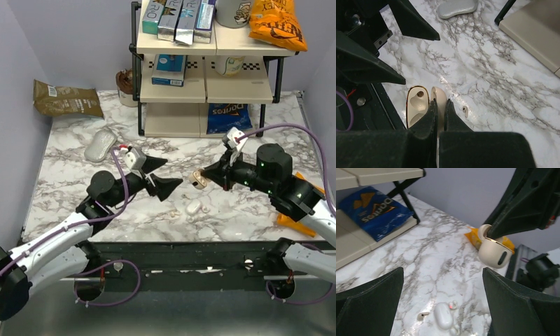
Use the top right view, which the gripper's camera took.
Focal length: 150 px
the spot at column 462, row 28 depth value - 53 cm
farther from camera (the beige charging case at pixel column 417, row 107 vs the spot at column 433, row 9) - The spot at column 433, row 9
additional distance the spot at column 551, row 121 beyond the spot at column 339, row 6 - 19 cm
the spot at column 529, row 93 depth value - 40 cm
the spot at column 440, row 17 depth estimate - 56 cm
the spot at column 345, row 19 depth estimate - 19 cm
